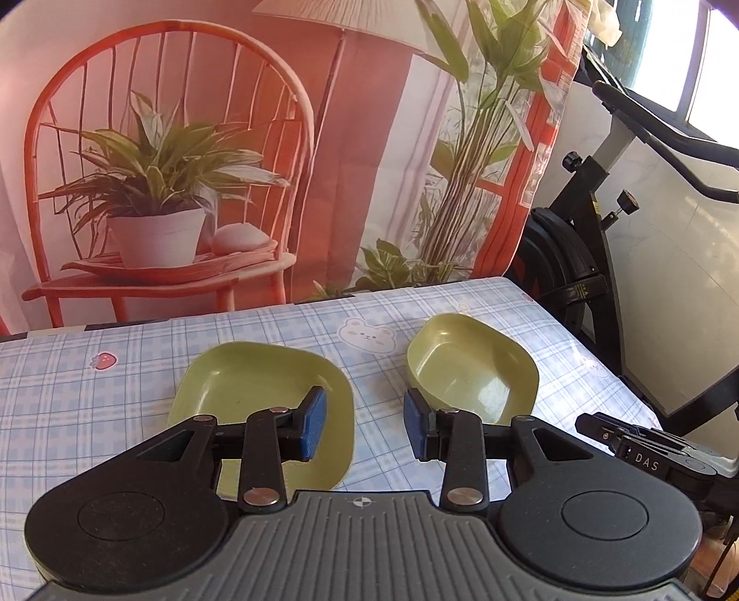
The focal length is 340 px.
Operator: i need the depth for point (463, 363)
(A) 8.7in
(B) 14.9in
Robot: (B)
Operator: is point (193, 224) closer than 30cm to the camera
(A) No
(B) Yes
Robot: (A)
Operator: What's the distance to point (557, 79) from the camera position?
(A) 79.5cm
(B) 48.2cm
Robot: (B)
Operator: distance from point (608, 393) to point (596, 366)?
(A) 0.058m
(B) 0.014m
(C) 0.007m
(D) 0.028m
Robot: (A)
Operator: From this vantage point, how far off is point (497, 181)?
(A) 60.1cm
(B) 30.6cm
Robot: (A)
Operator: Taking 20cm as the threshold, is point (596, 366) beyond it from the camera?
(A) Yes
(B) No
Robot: (A)
